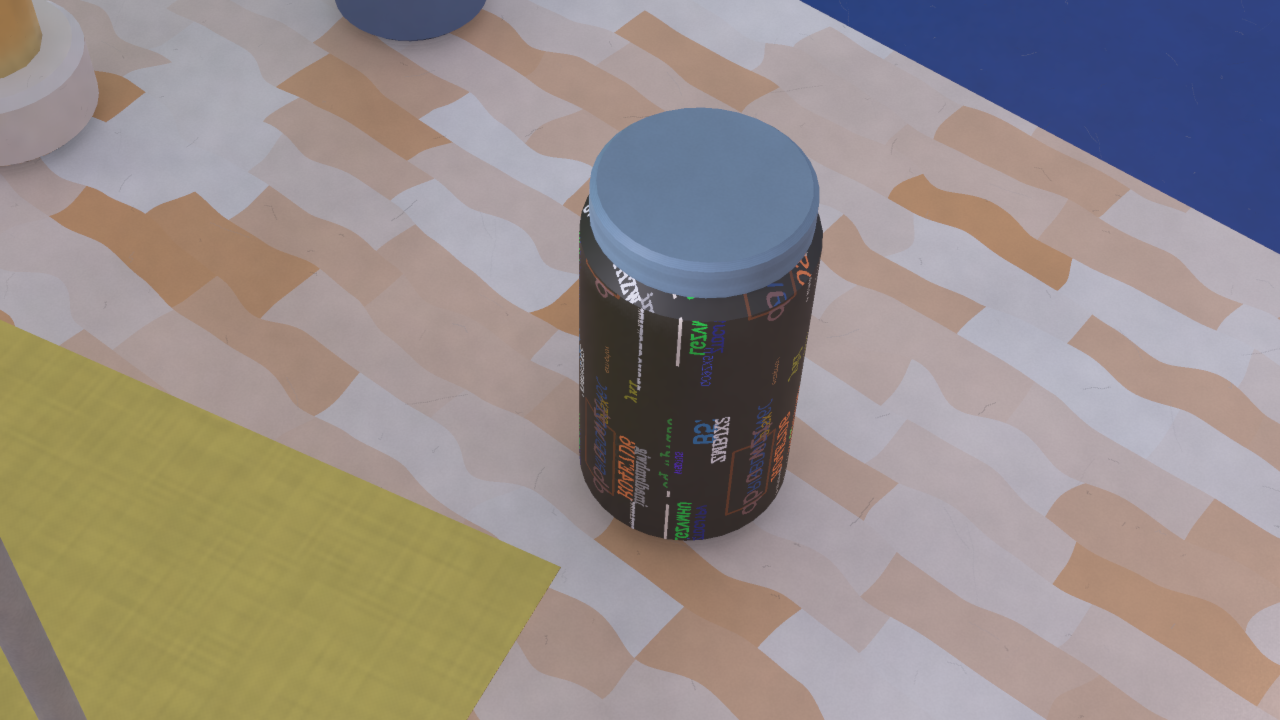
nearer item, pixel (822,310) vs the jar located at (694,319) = jar located at (694,319)
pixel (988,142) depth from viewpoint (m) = 0.721
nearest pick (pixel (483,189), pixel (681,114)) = pixel (681,114)
